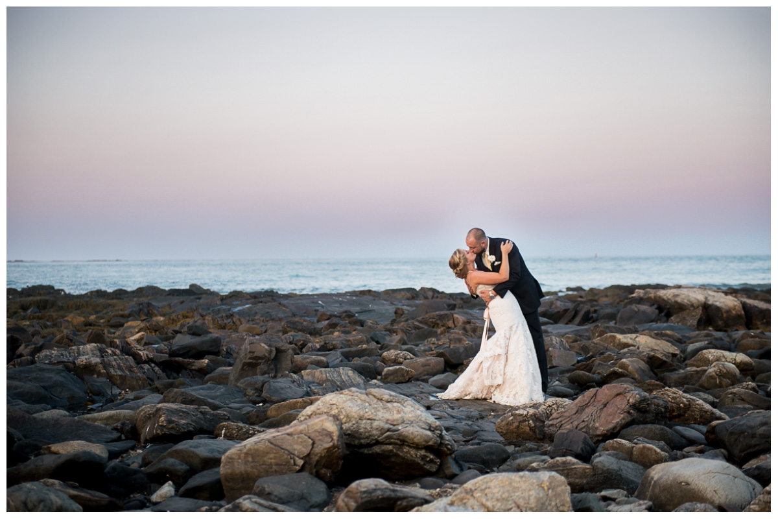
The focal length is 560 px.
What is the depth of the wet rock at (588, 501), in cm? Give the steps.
Edges: (571, 503), (604, 503)
Physical span ≈ 21.0 cm
Span in the image = 604 - 571 = 33 px
Depth = focal length * physical span / span in the image = 560 * 21.0 / 33 = 356.4 cm
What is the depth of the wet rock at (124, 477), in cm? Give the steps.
Edges: (104, 473), (150, 483)
Physical span ≈ 33.6 cm
Span in the image = sqrt((150 - 104)^2 + (483 - 473)^2) = 47 px
Depth = focal length * physical span / span in the image = 560 * 33.6 / 47 = 400.3 cm
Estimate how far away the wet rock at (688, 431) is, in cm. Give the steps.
Edges: (669, 424), (706, 427)
Physical span ≈ 36.0 cm
Span in the image = sqrt((706 - 669)^2 + (427 - 424)^2) = 37 px
Depth = focal length * physical span / span in the image = 560 * 36.0 / 37 = 544.9 cm
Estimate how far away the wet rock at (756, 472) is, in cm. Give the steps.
Edges: (742, 471), (770, 471)
Physical span ≈ 20.6 cm
Span in the image = 770 - 742 = 28 px
Depth = focal length * physical span / span in the image = 560 * 20.6 / 28 = 412.0 cm
